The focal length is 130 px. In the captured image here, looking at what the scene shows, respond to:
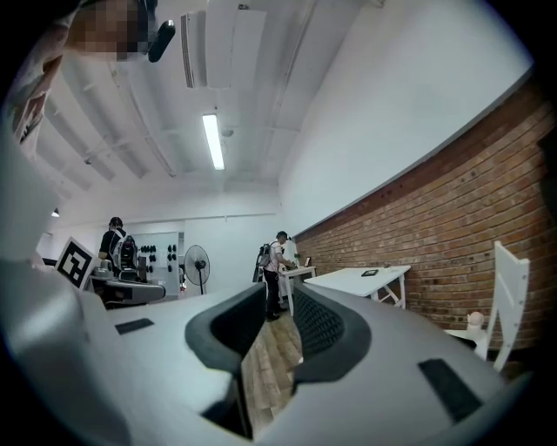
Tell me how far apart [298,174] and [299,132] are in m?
0.756

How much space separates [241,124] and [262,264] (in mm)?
2514

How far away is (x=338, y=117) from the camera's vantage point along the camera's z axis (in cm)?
115.8

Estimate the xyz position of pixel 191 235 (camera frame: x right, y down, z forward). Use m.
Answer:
(-2.051, 0.360, 2.650)

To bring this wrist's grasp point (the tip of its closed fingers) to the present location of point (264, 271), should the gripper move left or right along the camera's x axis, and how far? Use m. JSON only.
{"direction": "left", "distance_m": 0.278}

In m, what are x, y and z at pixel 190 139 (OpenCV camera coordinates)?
(-1.792, -1.590, 2.051)

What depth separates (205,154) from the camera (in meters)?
2.504

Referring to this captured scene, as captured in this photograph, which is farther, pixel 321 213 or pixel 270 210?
pixel 270 210

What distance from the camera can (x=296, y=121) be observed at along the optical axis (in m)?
1.897

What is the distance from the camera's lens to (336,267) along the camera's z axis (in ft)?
5.436

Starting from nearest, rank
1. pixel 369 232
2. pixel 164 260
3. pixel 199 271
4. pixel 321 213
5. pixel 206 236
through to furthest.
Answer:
1. pixel 369 232
2. pixel 321 213
3. pixel 199 271
4. pixel 206 236
5. pixel 164 260

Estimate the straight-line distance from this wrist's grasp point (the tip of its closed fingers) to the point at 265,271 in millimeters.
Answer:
2247

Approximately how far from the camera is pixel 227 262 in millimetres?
2679

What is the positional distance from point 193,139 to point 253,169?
152.9 cm

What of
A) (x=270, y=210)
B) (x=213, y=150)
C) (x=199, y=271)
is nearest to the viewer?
(x=213, y=150)

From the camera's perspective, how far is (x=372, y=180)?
93.8 centimetres

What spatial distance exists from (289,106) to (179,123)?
193.1 cm

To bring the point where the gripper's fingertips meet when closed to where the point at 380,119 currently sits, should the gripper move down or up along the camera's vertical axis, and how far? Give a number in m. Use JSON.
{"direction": "up", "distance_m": 0.845}

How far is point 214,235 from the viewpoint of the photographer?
2.794 metres

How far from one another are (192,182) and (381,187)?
12.624 ft

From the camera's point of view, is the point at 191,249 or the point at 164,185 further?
the point at 164,185

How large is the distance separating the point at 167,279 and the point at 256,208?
416.9 centimetres

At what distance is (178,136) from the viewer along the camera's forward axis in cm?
190.1

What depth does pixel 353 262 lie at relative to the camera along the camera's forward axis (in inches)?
53.14

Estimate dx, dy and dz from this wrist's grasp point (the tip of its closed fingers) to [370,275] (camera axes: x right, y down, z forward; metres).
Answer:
(0.701, 0.378, 0.744)

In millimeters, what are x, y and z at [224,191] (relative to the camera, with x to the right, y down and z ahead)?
(-1422, -736, 3162)

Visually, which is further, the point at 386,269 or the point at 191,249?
the point at 191,249
